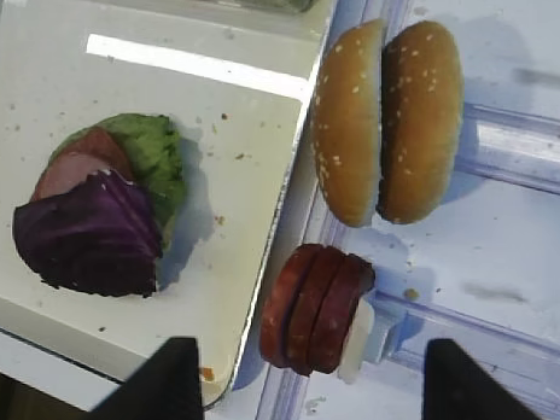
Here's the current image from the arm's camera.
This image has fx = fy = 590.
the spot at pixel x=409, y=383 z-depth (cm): 31.2
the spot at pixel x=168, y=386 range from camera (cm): 9.7
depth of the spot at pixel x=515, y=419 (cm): 8.3
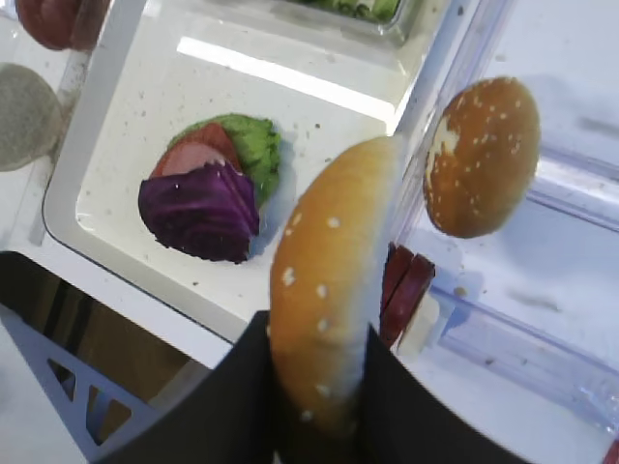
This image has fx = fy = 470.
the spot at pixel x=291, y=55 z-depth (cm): 34.7
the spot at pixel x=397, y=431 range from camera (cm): 6.8
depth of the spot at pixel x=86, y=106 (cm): 39.0
